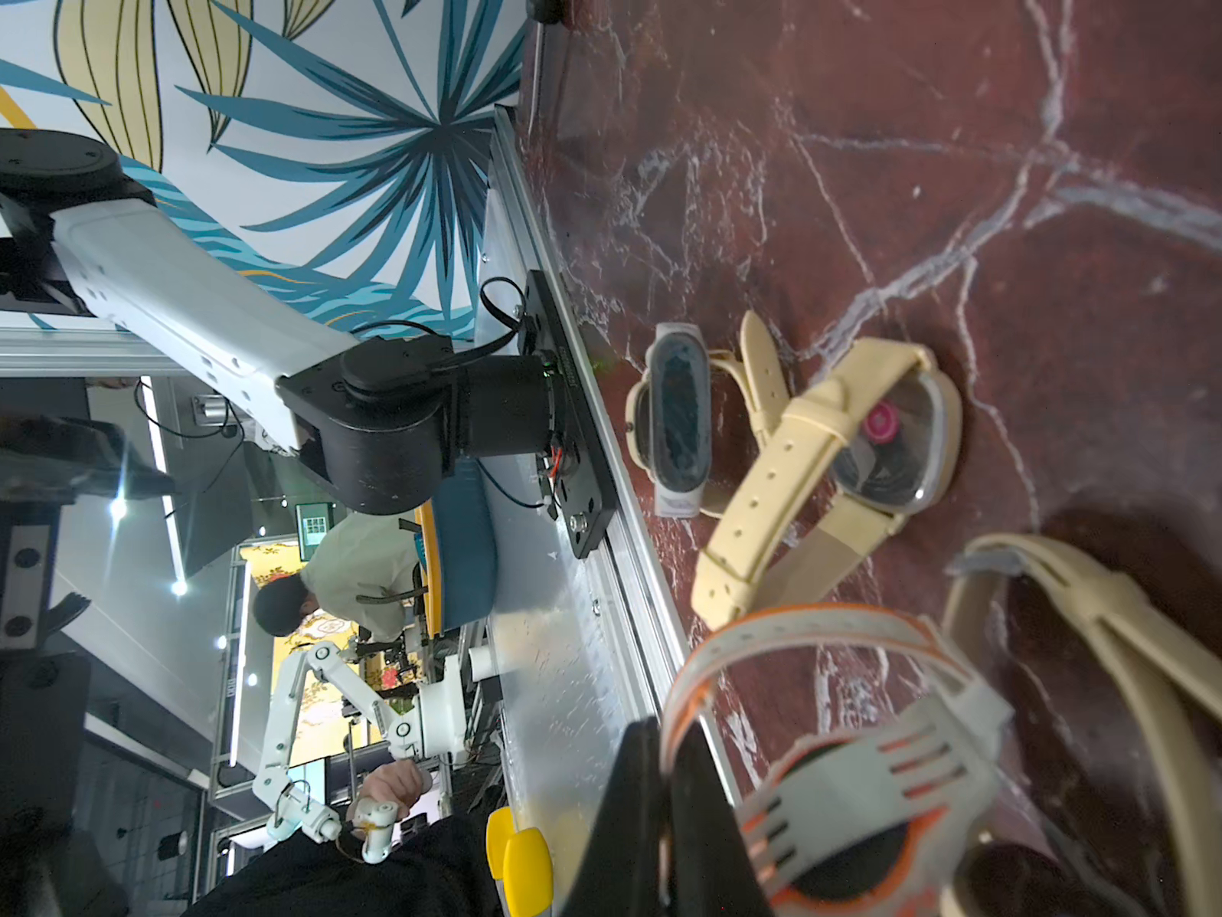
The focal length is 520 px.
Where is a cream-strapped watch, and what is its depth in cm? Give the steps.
Pixel: (874, 423)
Edges: (692, 604), (946, 376)
Apparent size = √((946 - 692)² + (604 - 376)²) = 341 px
Actual size ≈ 7.4 cm
Distance = focal length · actual size / apparent size = 520 · 7.4 / 341 = 11.3 cm
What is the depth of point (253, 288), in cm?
30.9
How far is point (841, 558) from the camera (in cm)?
12.5
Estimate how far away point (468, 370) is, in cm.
30.7
